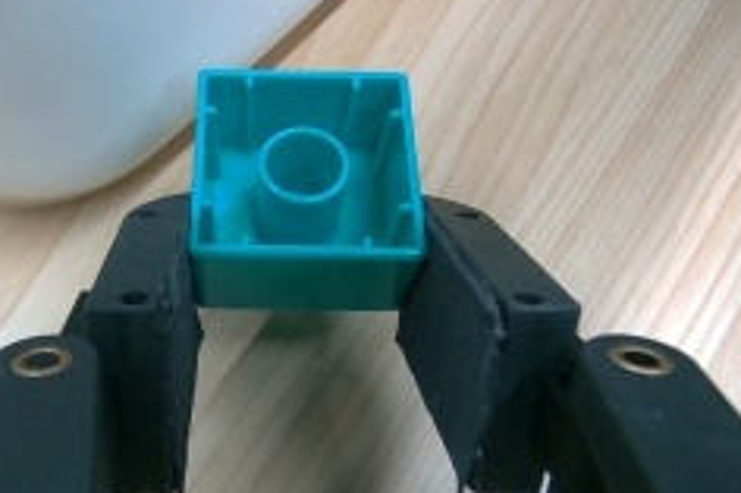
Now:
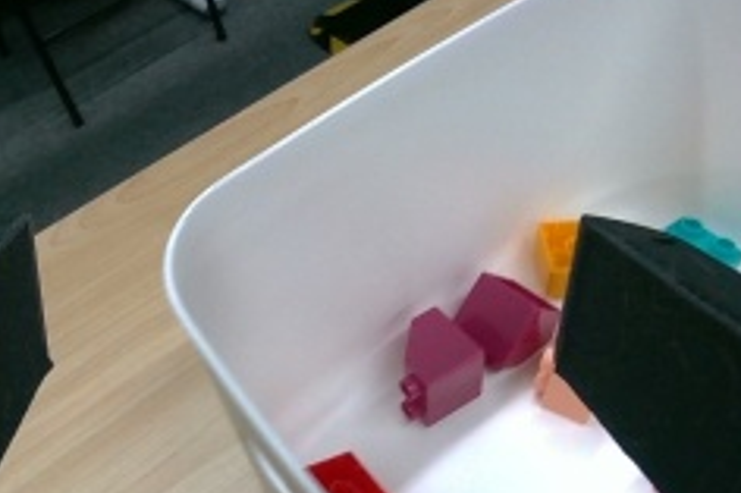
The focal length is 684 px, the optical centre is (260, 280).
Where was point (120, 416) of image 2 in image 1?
out of view
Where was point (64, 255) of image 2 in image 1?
out of view
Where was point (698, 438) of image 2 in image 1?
on the gripper
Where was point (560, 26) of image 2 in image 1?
out of view
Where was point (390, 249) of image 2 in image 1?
out of view
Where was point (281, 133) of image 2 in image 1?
out of view
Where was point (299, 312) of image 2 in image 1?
out of view
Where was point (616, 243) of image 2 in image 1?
on the gripper
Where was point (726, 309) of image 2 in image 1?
on the gripper
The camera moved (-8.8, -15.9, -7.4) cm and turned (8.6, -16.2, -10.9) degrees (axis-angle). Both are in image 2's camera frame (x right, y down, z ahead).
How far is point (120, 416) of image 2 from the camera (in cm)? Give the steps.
Same point in image 1: out of view, so can't triangulate
Estimated depth ≈ 32.5 cm
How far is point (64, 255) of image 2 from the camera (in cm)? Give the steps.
Same point in image 1: out of view, so can't triangulate
Estimated depth ≈ 39.9 cm
